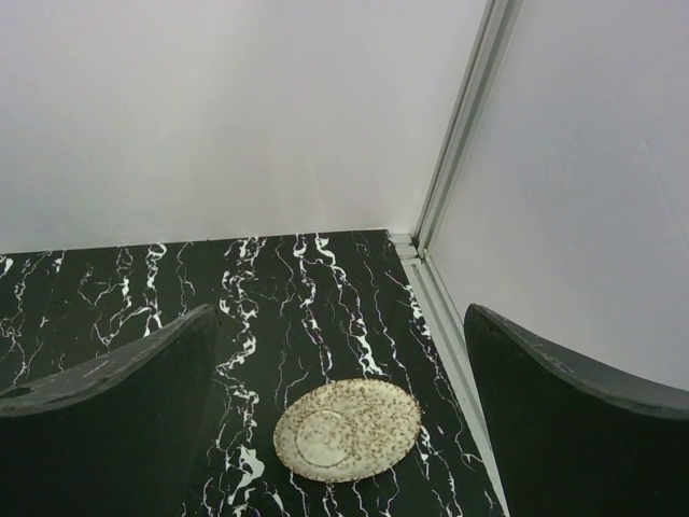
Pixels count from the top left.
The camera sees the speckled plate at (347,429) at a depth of 48.4 centimeters.
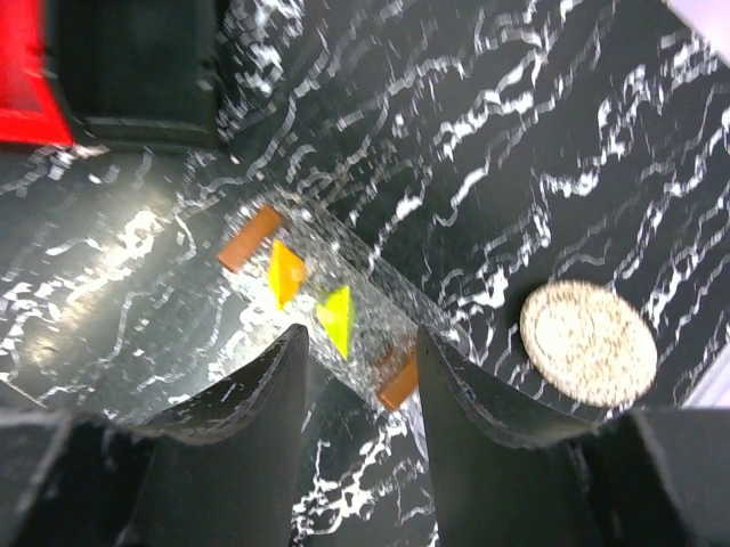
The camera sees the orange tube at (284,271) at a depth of 28.2 centimeters.
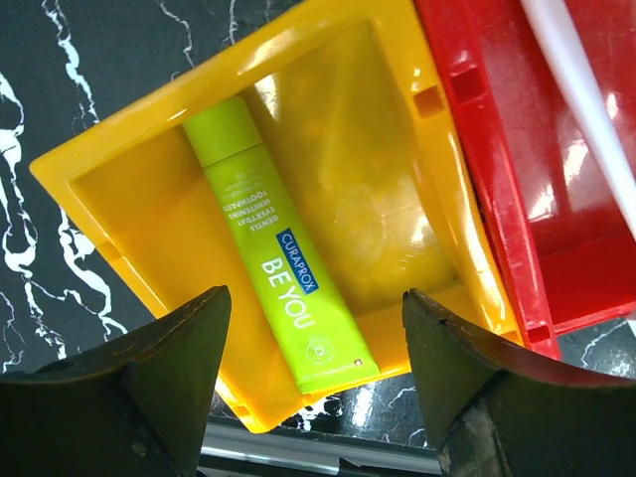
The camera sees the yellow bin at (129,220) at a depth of 14.1 centimeters.
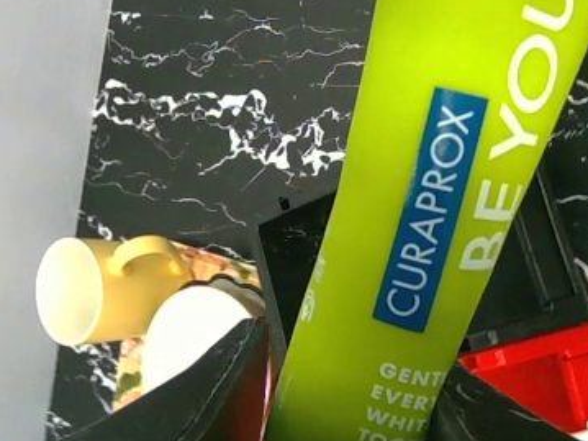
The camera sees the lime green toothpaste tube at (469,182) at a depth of 8.1 centimeters.
